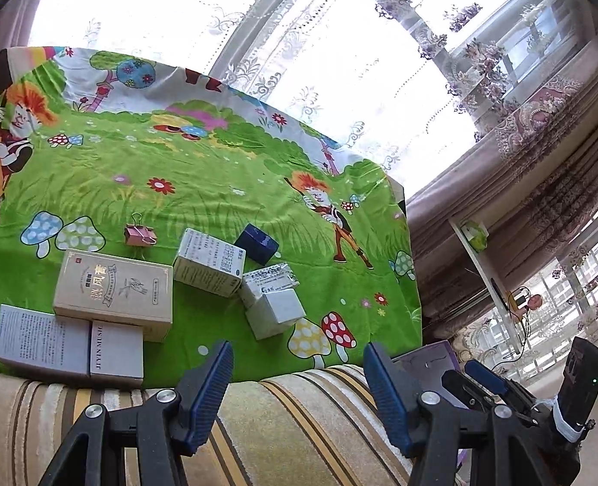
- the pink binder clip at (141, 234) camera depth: 23.5 centimeters.
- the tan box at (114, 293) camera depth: 15.8 centimeters.
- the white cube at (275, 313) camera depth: 24.6 centimeters.
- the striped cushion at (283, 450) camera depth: 13.3 centimeters.
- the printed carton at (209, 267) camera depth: 24.2 centimeters.
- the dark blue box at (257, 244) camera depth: 32.7 centimeters.
